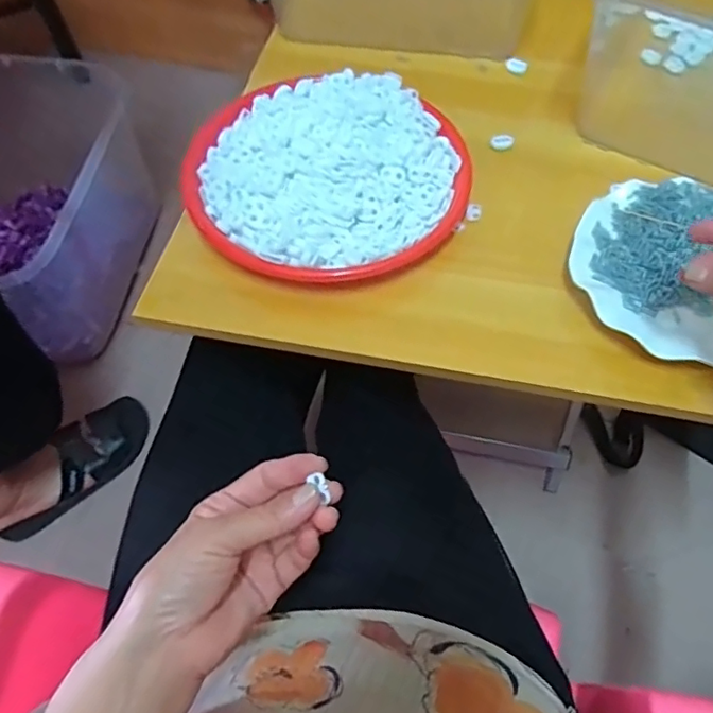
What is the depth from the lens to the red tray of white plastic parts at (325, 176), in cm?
53.2
